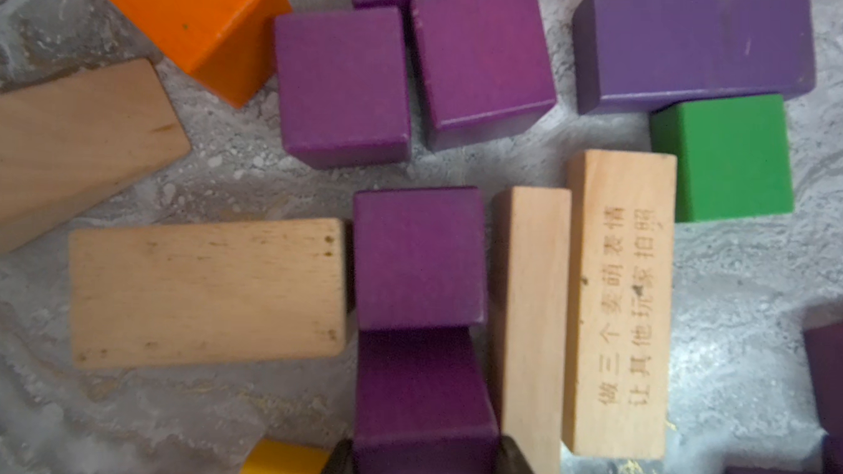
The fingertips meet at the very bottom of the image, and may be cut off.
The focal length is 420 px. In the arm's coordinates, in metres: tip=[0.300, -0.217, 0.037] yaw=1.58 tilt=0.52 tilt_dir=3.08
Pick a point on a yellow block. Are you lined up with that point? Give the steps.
Yellow block: pixel (279, 473)
Where the gripper would land: (426, 456)
Error right in the picture ≈ -0.037 m
Error up in the picture ≈ -0.009 m
Picture right, in the arm's axes = (cos(yaw), sin(yaw)) = (cos(1.58), sin(1.58)) = (-0.009, 1.000)
Picture up, in the arm's axes = (-sin(yaw), cos(yaw)) = (-1.000, -0.009)
Move = error right × picture right + error up × picture up = -0.037 × (-0.009, 1.000) + (-0.009) × (-1.000, -0.009) = (0.009, -0.037) m
Target = tip + move = (0.300, -0.217) + (0.009, -0.037) = (0.309, -0.254) m
Distance to move = √(0.009² + (-0.037)²) = 0.038 m
Lined up (within 0.02 m)? 0.038 ≥ 0.02, so no
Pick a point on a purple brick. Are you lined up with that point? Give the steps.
Purple brick: pixel (665, 44)
Where the gripper would land: (426, 456)
Error right in the picture ≈ 0.064 m
Error up in the picture ≈ 0.095 m
Picture right, in the arm's axes = (cos(yaw), sin(yaw)) = (cos(1.58), sin(1.58)) = (-0.009, 1.000)
Picture up, in the arm's axes = (-sin(yaw), cos(yaw)) = (-1.000, -0.009)
Move = error right × picture right + error up × picture up = 0.064 × (-0.009, 1.000) + 0.095 × (-1.000, -0.009) = (-0.096, 0.063) m
Target = tip + move = (0.300, -0.217) + (-0.096, 0.063) = (0.204, -0.154) m
Distance to move = √((-0.096)² + 0.063²) = 0.115 m
Lined up (within 0.02 m)? 0.115 ≥ 0.02, so no
